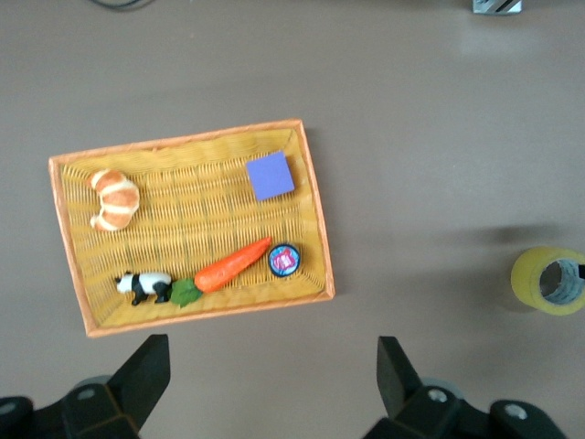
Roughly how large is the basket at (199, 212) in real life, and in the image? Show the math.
Real span ≈ 39.6 cm
Edge pixels: (65, 247), (320, 207)
Span in the image = √((320 - 65)² + (247 - 207)²) = 258 px
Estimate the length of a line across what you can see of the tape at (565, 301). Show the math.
Real span ≈ 10.8 cm
Edge pixels: (547, 247), (547, 313)
Span in the image = 313 - 247 = 66 px
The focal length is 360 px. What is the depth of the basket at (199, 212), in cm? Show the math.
Depth = focal length · real span / span in the image = 360 · 39.6 / 258 = 55.3 cm
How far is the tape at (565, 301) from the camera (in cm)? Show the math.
Depth = focal length · real span / span in the image = 360 · 10.8 / 66 = 58.9 cm
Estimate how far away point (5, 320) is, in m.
0.598
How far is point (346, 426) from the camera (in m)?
0.622
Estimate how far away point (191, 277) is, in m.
0.602
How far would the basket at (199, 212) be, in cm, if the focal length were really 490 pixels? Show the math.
Depth = focal length · real span / span in the image = 490 · 39.6 / 258 = 75.2 cm
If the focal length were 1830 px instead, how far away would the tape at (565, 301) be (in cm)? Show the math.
Depth = focal length · real span / span in the image = 1830 · 10.8 / 66 = 299.5 cm
